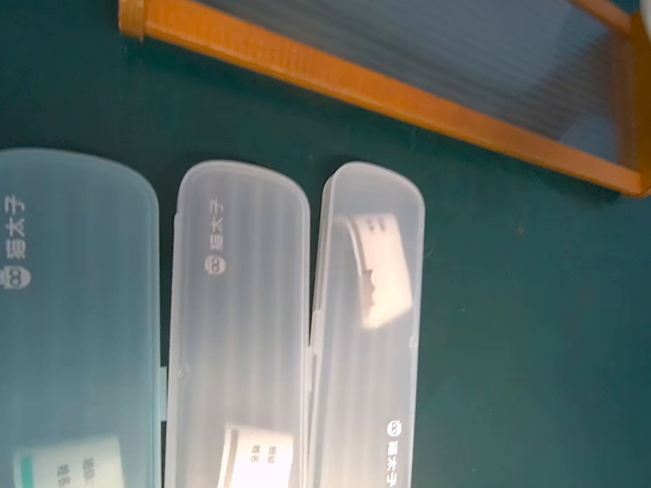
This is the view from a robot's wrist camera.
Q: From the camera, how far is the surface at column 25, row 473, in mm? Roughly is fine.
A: ~175 millimeters
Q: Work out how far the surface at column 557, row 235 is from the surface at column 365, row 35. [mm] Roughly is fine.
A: ~236 millimeters
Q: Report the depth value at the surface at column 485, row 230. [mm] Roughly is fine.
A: ~322 millimeters
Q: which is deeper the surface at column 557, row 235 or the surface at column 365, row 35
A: the surface at column 557, row 235
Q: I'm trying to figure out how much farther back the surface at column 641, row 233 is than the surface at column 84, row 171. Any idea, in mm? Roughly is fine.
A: ~217 millimeters
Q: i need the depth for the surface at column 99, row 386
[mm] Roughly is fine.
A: ~191 millimeters
